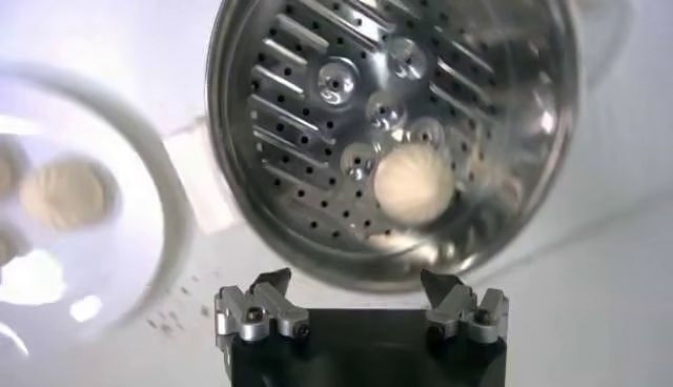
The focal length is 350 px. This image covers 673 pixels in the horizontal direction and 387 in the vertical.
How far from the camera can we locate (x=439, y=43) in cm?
32.4

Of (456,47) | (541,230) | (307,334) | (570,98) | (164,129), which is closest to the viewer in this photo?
(307,334)

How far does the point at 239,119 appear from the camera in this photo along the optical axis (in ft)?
0.987

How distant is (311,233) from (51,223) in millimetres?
328

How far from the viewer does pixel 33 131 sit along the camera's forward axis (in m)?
0.383

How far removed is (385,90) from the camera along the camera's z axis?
1.057ft

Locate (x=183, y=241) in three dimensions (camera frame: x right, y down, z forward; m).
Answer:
(-0.207, 0.061, 0.453)

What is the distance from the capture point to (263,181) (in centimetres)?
31.6

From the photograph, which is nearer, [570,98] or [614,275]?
[570,98]

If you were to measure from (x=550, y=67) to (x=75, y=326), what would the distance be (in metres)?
0.604

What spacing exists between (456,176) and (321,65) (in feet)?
0.575

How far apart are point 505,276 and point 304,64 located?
483 mm

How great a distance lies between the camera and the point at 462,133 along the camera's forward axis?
0.348 m

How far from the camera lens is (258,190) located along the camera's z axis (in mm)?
314

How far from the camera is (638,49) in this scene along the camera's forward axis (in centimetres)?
55.1

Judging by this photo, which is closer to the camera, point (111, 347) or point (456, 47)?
point (456, 47)

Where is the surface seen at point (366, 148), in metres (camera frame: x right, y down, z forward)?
(0.025, -0.044, 0.330)

